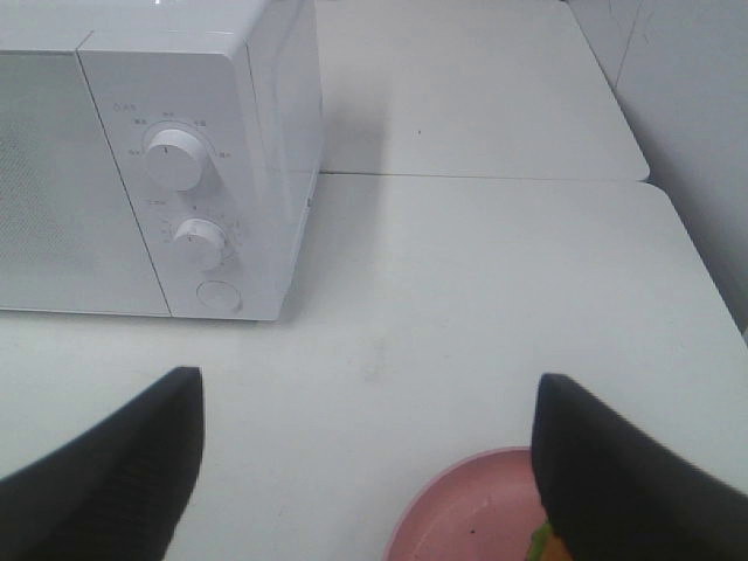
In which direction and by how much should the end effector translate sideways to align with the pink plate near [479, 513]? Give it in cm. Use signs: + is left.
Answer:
-7.3
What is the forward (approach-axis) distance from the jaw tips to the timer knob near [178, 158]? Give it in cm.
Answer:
27.1
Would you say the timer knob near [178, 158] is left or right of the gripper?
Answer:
left
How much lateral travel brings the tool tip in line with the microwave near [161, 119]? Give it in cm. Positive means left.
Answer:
12.8
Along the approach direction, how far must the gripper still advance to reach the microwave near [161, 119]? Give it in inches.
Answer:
11.0
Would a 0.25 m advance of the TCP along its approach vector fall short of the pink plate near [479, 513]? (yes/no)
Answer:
No
